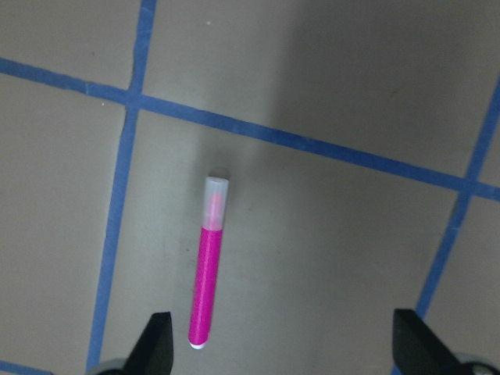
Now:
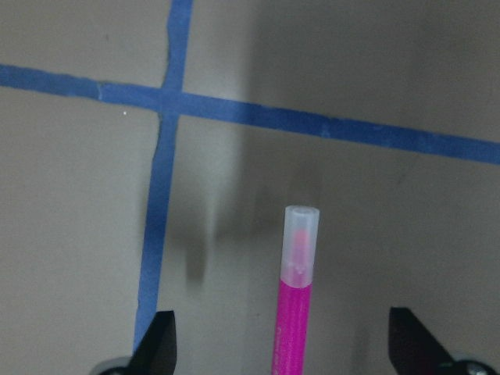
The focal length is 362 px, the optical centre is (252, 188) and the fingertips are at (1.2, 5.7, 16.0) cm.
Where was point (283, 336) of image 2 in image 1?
[201, 263]
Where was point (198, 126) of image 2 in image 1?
[151, 117]
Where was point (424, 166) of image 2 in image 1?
[299, 159]
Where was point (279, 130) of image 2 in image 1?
[204, 125]
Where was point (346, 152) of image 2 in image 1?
[248, 144]
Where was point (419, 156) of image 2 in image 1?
[297, 152]
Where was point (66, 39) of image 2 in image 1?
[66, 51]
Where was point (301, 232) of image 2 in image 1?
[216, 194]
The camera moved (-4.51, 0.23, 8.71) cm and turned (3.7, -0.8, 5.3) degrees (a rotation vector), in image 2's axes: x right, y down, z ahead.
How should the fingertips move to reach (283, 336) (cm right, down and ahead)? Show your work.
Same point in image 1: (201, 263)
Lens distortion: small
Without the rotation = (201, 263) rotated by (-3.7, 0.8, -5.3) degrees = (214, 292)
Disparity in x = 214 - 283 = -69 px
Pixels from centre = 214 - 252 = -38 px
Depth = (focal length * move right - pixels from centre * move ahead) / disparity = (362 * (-4.51) - (-38) * 8.71) / (-69) = (-1632.62 - (-330.98)) / (-69) = -1301.64 / (-69) = 18.9 cm
Right of the camera = (x - centre x) * depth / focal length = (283 - 252) * 18.9 / 362 = 1.6 cm
Down from the camera = (y - centre y) * depth / focal length = (336 - 188) * 18.9 / 362 = 7.7 cm
From the fingertips = (right, down, depth) - fingertips = (1.6, 7.7, 18.9) - (1.2, 5.7, 16.0) = (0.4, 2.0, 2.9) cm
Between the fingers? no
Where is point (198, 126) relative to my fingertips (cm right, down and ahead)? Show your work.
Same point in image 1: (151, 117)
Lens distortion: small
Without the rotation = (151, 117) rotated by (-3.7, 0.8, -5.3) degrees = (152, 150)
Disparity in x = 152 - 198 = -46 px
Pixels from centre = 152 - 252 = -100 px
Depth = (focal length * move right - pixels from centre * move ahead) / disparity = (362 * (-4.51) - (-100) * 8.71) / (-46) = (-1632.62 - (-871)) / (-46) = -761.62 / (-46) = 16.6 cm
Right of the camera = (x - centre x) * depth / focal length = (198 - 252) * 16.6 / 362 = -2.5 cm
Down from the camera = (y - centre y) * depth / focal length = (126 - 188) * 16.6 / 362 = -2.8 cm
From the fingertips = (right, down, depth) - fingertips = (-2.5, -2.8, 16.6) - (1.2, 5.7, 16.0) = (-3.7, -8.5, 0.6) cm
Between the fingers? no
